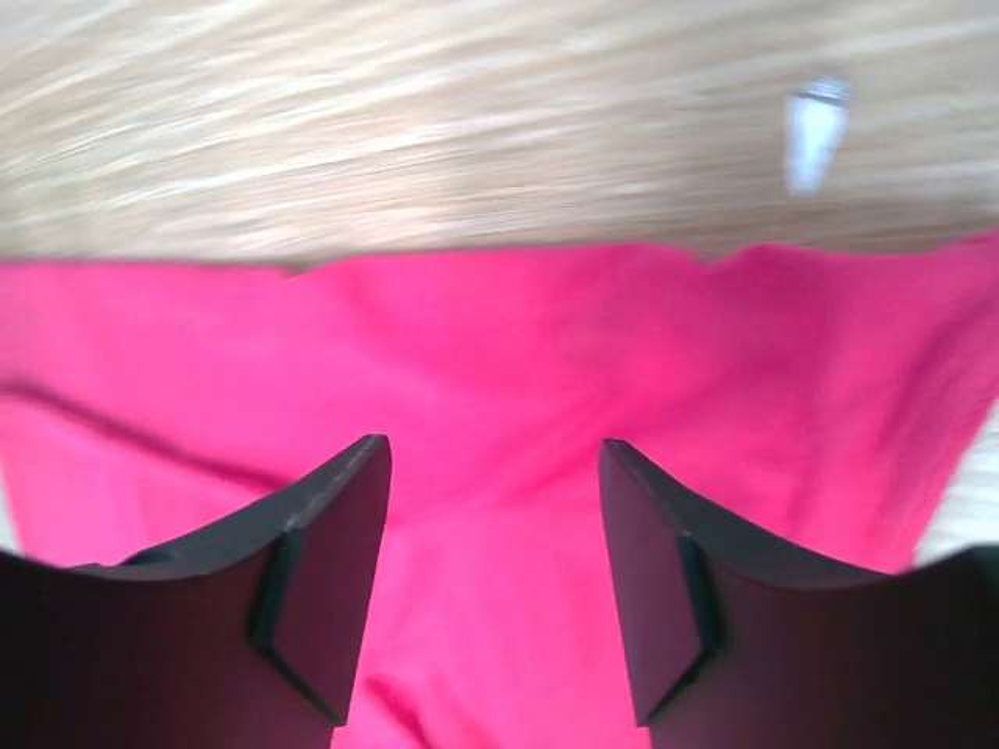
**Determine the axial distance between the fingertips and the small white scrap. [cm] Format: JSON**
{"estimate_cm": 7.0}

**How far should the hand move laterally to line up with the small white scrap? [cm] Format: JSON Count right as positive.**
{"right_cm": 8.4}

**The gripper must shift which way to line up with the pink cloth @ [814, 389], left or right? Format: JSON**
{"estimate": "right"}

